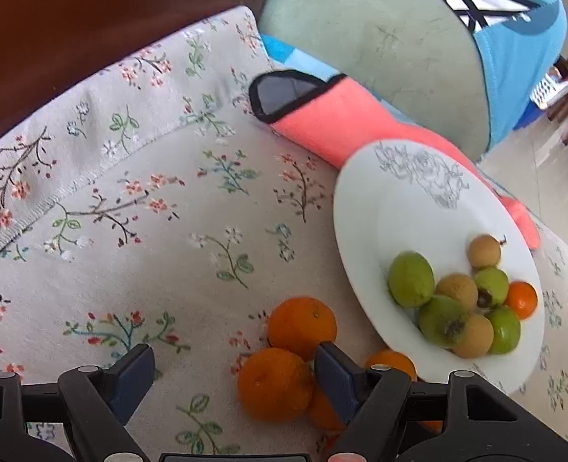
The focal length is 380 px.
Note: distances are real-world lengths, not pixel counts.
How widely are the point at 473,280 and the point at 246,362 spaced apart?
6.12 inches

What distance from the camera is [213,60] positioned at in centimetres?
29.5

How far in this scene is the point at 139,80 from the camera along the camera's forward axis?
23.0 cm

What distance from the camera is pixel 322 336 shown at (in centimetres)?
17.3

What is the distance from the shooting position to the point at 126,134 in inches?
9.06

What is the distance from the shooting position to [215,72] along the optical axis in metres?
0.293

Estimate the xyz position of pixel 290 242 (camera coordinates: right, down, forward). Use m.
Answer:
(0.004, 0.006, 0.227)

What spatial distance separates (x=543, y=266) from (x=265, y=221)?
1.011 ft

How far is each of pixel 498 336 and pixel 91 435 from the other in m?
0.235

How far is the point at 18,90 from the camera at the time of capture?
168mm

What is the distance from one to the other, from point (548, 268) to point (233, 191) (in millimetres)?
340

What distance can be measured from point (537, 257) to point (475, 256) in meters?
0.156

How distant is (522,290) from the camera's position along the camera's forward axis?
239 millimetres

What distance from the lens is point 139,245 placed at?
19.1cm

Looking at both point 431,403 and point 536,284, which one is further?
point 536,284

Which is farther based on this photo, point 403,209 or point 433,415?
point 403,209

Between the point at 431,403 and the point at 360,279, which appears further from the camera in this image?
the point at 360,279

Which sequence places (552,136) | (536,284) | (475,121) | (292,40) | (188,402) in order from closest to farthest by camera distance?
(188,402), (536,284), (475,121), (292,40), (552,136)

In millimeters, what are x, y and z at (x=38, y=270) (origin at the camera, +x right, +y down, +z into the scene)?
(-123, 18, 163)

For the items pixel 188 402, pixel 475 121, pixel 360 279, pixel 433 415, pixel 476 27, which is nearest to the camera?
pixel 433 415

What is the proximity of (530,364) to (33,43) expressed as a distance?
0.380 meters

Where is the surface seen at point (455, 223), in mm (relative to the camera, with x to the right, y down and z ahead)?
(138, -8, 285)

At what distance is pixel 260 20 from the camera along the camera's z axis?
1.381ft
